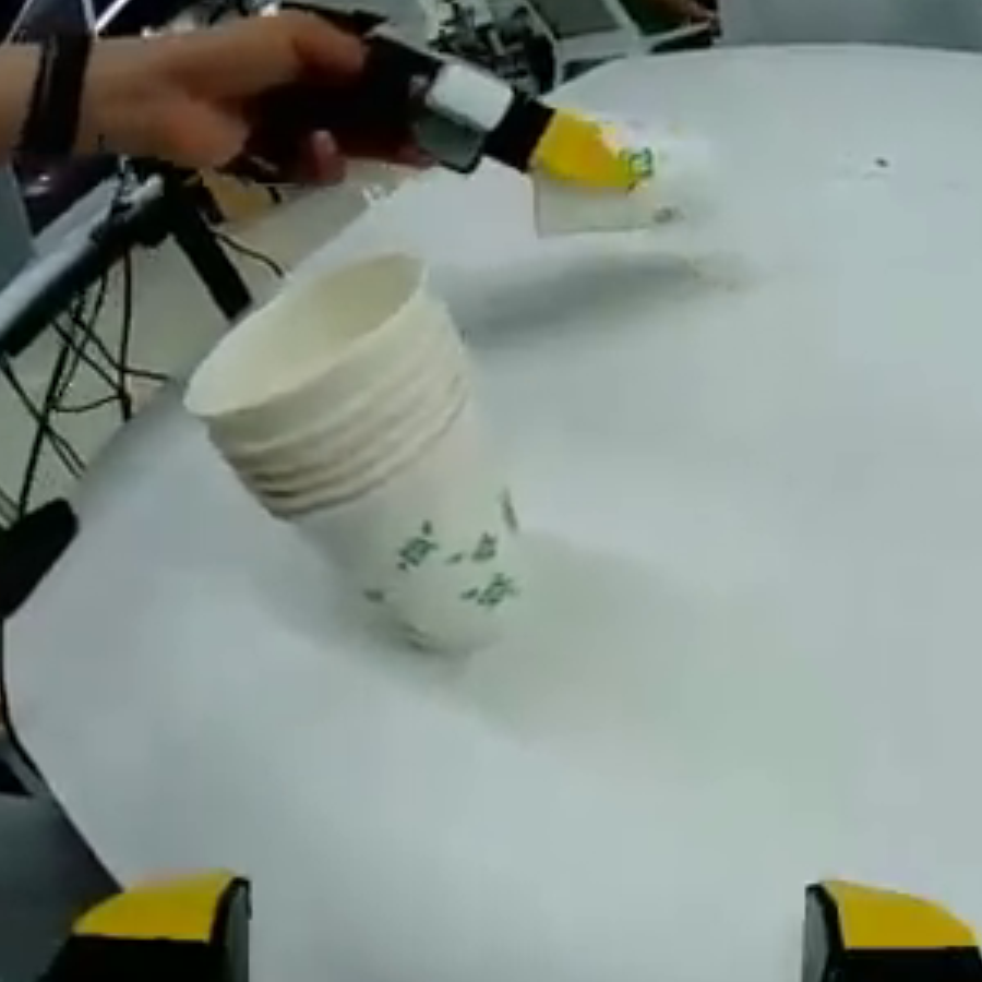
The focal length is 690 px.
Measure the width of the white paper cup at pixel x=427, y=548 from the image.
5.4 cm.
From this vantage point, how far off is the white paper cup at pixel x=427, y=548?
19.0 cm.
